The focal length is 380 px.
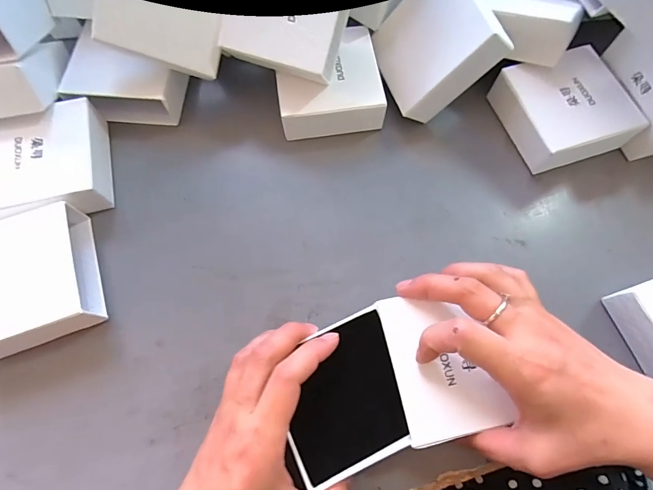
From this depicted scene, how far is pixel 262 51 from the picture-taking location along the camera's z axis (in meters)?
0.302

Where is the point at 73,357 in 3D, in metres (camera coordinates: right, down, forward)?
(-0.194, 0.087, 0.291)

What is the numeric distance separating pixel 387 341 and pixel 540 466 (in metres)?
0.106

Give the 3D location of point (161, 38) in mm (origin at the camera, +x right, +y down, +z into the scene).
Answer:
(-194, -242, 442)

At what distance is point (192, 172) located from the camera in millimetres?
342

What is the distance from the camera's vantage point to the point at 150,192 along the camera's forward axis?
33.0 cm

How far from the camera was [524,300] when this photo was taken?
0.237 m

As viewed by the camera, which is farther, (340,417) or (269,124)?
(269,124)

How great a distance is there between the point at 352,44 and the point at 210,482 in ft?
1.157

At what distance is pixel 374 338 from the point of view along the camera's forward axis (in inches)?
10.68

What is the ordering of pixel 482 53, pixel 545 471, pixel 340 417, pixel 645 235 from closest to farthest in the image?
pixel 545 471
pixel 340 417
pixel 482 53
pixel 645 235

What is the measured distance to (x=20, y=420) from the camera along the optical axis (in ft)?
0.892

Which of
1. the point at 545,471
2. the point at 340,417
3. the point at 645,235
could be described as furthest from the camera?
the point at 645,235

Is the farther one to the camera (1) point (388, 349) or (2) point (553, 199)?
(2) point (553, 199)

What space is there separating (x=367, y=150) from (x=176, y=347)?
9.16 inches

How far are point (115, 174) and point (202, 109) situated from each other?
10.0cm

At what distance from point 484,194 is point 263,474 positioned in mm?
273

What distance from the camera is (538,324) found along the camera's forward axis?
22.2 centimetres

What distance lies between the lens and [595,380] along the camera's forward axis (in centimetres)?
20.8

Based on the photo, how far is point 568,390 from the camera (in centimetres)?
20.2

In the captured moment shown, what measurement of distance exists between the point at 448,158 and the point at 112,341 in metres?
0.321

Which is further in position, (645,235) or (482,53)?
(645,235)

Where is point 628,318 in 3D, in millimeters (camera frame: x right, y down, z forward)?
(224, 54, 280)
